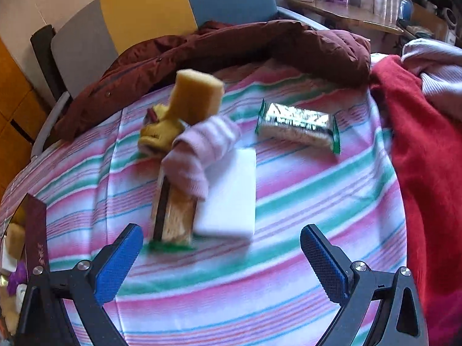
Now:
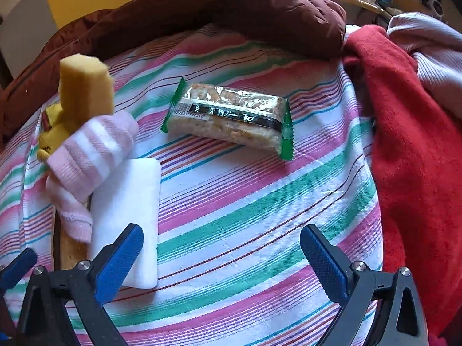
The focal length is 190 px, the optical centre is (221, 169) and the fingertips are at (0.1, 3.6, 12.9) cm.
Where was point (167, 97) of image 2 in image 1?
[253, 111]
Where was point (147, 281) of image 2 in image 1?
[248, 232]
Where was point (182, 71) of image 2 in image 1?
[260, 94]
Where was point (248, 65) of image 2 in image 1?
[305, 92]
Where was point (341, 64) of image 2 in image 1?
[368, 90]
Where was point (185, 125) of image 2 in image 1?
[271, 130]
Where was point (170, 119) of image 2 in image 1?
[260, 126]
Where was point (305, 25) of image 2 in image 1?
[341, 62]
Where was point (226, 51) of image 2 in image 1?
[288, 81]
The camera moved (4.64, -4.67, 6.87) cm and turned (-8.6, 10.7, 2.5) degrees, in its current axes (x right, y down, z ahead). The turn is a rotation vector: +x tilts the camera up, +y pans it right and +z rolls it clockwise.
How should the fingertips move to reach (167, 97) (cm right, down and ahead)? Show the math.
Same point in image 1: (253, 111)
Lens distortion: too large to triangulate
Estimated depth ~ 17.6 cm
Right of the camera ~ -5.4 cm
Down from the camera ~ -7.4 cm
Offset = (right, down, depth) - fingertips = (-5.4, -7.4, 17.6) - (0.1, 3.6, 12.9) = (-5.5, -11.0, 4.7) cm
Between the fingers? no
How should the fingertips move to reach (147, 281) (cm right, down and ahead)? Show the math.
Same point in image 1: (248, 232)
Lens distortion: too large to triangulate
Estimated depth ~ 10.8 cm
Right of the camera ~ -5.1 cm
Down from the camera ~ 7.8 cm
Offset = (right, down, depth) - fingertips = (-5.1, 7.8, 10.8) - (0.1, 3.6, 12.9) = (-5.2, 4.2, -2.1) cm
Between the fingers? no
